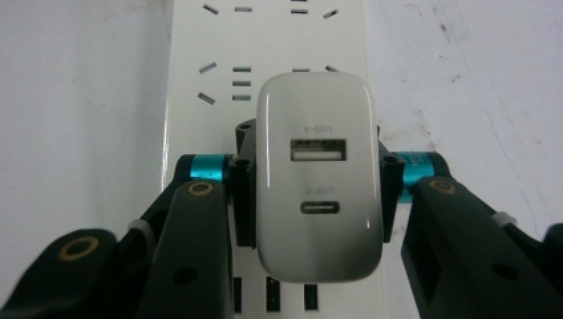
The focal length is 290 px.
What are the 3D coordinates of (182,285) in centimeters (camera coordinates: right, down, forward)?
(-1.7, 2.1, 4.9)

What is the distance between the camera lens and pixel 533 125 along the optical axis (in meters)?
0.160

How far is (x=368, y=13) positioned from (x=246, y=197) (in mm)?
142

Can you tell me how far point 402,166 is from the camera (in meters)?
0.079

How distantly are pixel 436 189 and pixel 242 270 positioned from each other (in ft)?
0.235

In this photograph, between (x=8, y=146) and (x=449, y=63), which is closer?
(x=8, y=146)

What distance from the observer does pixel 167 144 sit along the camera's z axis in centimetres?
11.4

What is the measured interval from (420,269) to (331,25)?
10.6 centimetres

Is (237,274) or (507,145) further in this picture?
(507,145)

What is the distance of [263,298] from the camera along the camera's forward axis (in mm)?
105

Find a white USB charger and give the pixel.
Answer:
(318, 173)

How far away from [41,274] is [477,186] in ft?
0.580

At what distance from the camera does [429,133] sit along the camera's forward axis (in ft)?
0.508

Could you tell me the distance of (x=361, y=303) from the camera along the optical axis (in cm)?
10.7

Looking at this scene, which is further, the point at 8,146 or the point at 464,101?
the point at 464,101

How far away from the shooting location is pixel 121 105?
146mm

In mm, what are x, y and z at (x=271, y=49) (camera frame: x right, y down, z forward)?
(-4, -47, 125)

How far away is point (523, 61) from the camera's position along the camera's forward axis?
168 mm
